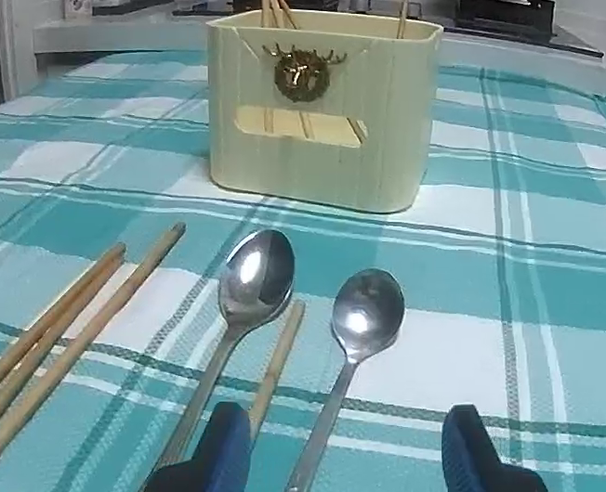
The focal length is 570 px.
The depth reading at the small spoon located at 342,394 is 244 millimetres.
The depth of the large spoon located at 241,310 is 285 millimetres.
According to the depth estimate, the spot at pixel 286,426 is 226 millimetres from the camera.
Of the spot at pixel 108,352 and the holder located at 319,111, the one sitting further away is the holder located at 319,111.
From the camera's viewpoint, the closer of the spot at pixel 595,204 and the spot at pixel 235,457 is the spot at pixel 235,457.
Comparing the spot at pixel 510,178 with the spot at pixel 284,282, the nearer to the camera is the spot at pixel 284,282.
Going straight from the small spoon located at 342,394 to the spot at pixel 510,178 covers 296 millimetres.
